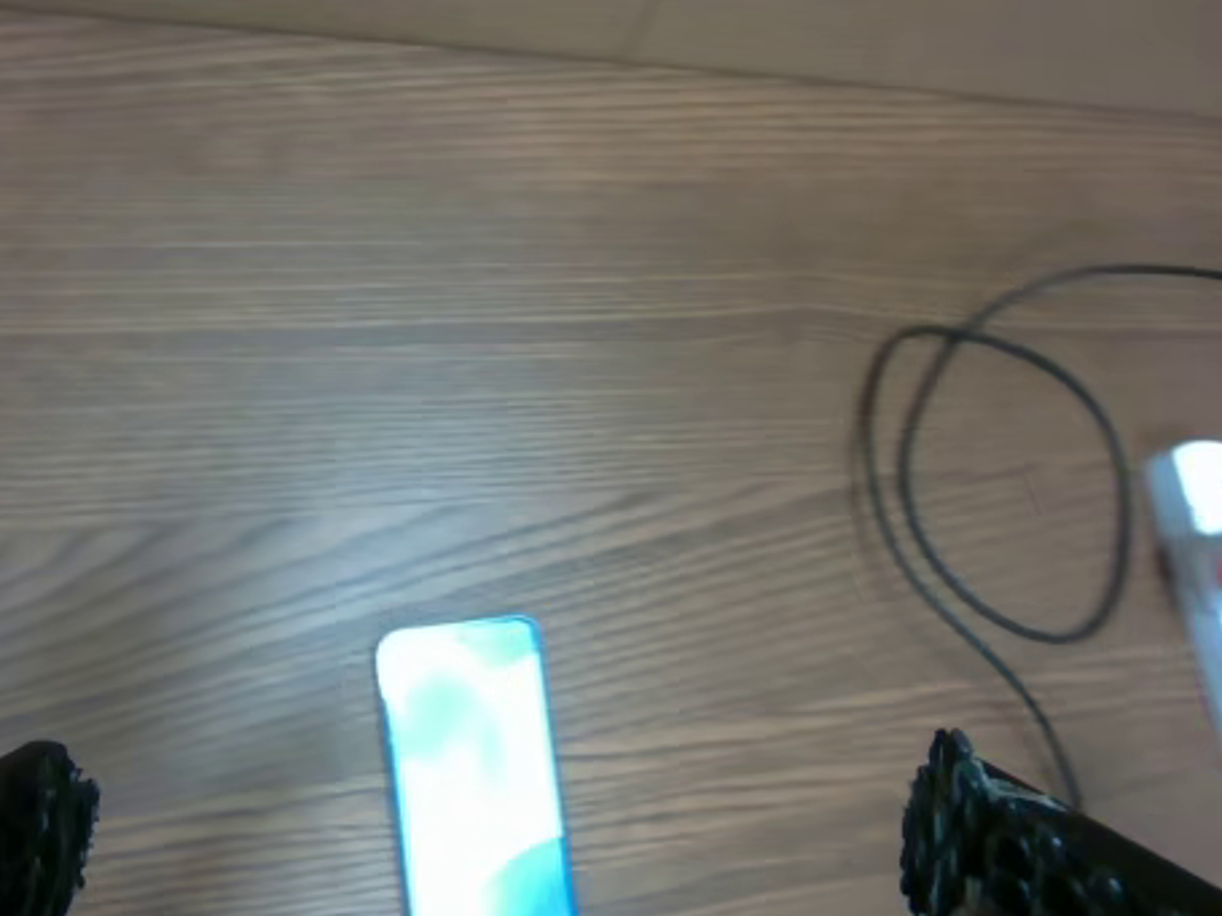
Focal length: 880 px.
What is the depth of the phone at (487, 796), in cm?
40.3
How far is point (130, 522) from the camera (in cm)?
38.2
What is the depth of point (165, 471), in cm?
39.1
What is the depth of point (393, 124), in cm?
46.1
